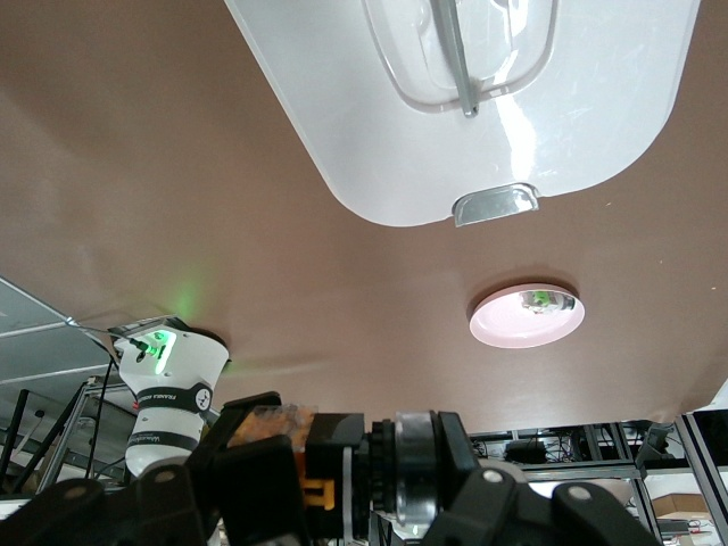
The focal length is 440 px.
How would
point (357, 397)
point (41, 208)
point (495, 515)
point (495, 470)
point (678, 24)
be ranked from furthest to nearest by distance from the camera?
point (357, 397)
point (41, 208)
point (678, 24)
point (495, 470)
point (495, 515)

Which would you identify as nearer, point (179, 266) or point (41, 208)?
point (41, 208)

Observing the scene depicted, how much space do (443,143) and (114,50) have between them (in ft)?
1.08

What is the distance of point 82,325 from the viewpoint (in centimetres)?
81.1

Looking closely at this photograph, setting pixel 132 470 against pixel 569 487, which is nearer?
pixel 569 487

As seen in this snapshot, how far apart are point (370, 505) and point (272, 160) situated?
1.435 ft

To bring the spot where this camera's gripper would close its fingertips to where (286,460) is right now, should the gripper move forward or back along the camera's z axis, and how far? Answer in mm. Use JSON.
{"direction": "back", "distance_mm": 44}

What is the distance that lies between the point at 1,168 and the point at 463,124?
1.806ft

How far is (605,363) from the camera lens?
890mm

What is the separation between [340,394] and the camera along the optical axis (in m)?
1.04

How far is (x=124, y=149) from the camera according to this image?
494 mm

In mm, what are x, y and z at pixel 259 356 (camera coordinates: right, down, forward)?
(-219, 160, 894)

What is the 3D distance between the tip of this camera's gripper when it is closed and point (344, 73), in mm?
205

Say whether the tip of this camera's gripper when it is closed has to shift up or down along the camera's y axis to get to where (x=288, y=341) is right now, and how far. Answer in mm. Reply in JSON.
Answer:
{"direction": "down", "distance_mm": 60}

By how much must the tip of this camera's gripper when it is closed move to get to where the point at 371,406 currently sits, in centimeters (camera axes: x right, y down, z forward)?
(2.0, 26.0, 93.9)

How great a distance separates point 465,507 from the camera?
0.310 feet

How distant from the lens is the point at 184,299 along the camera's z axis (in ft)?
2.41

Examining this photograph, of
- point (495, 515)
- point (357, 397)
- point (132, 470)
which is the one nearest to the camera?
point (495, 515)

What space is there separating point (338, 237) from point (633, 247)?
40.6cm

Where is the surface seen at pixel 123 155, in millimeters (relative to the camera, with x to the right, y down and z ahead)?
(-279, -140, 500)

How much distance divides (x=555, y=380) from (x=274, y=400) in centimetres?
92.9

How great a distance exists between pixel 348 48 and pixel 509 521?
0.24 metres

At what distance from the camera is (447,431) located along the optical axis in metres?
0.14

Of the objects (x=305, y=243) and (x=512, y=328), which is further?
(x=512, y=328)

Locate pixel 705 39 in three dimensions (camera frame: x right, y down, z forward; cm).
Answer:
(29.8, -21.0, 38.6)

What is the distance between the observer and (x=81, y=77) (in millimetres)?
427

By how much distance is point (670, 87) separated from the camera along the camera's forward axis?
0.858 ft
